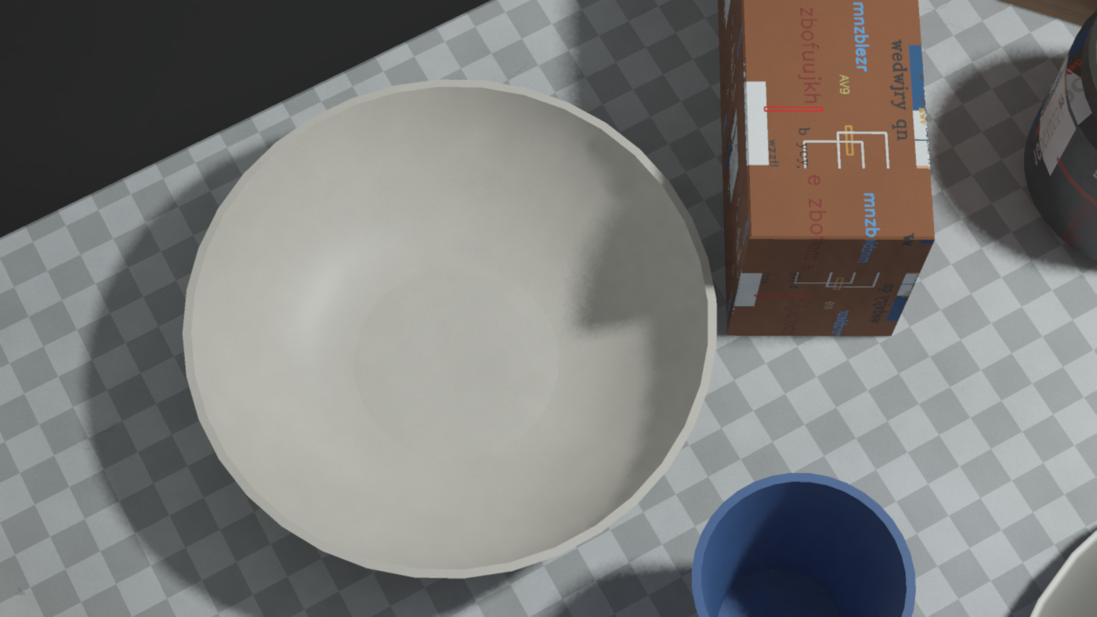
Q1. how far apart the spot at <878, 510> and the bowl at <450, 329>
Report lengths in centimeters. A rough figure will do. Write numbers in words.
A1. nineteen centimetres

Q2. Give an estimate of the distance between the spot at <683, 130> and the spot at <456, 12>. Report lengths in centimeters. A rough figure will do. Write numbers in words.
A2. one hundred eight centimetres

Q3. Tell me how far into the scene the spot at <748, 597> sits, measured from the camera. Report lengths in centimeters. A rough figure will do. Write numbers in words.
A3. seventy centimetres

Q4. For this image, determine the depth of the spot at <334, 537>. Report lengths in centimeters. A rough figure will do. Write numbers in words.
A4. sixty-eight centimetres

Q5. From this vantage point, how far off is the bowl at <450, 329> (centimeters)? A rough figure will do. Write numbers in words.
A5. seventy-four centimetres

Q6. Tell which is farther away: the spot at <456, 12> or the spot at <240, 207>.
A6. the spot at <456, 12>

